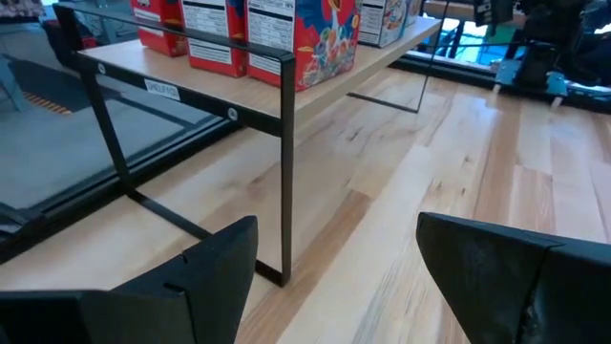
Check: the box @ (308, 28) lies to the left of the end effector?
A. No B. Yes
B
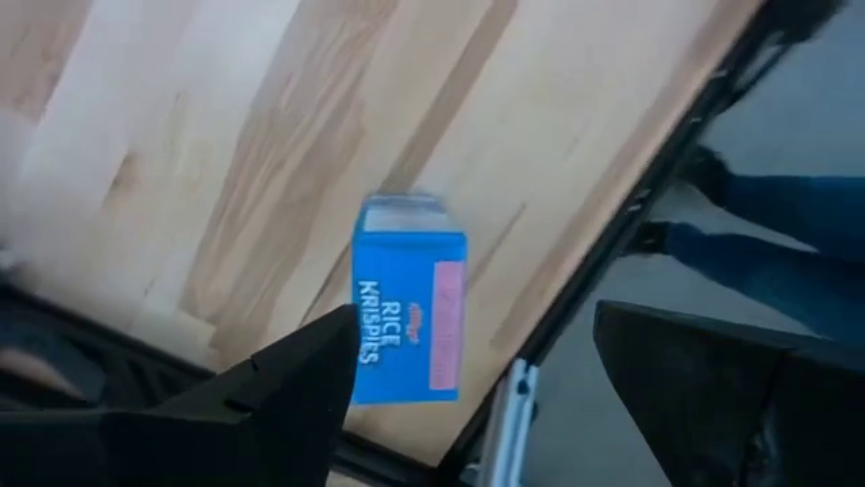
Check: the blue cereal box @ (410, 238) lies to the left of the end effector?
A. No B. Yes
B
